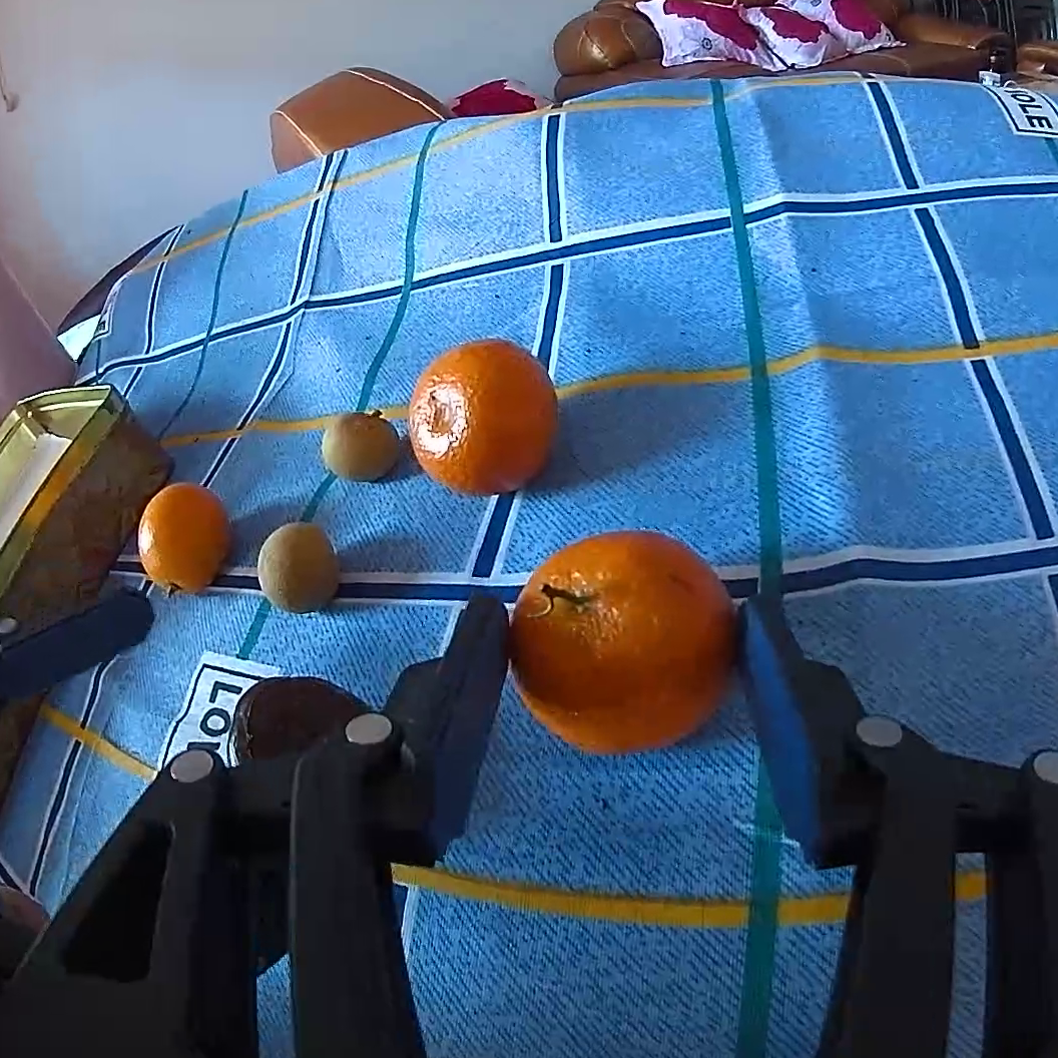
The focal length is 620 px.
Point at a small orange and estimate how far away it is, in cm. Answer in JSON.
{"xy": [624, 621], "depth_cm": 10.7}
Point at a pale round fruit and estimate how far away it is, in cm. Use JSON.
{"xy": [297, 567], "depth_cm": 15.9}
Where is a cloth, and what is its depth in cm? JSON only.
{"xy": [1037, 391], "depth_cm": 16.1}
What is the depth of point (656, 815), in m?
0.112
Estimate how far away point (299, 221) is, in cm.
31.0
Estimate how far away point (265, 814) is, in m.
0.060
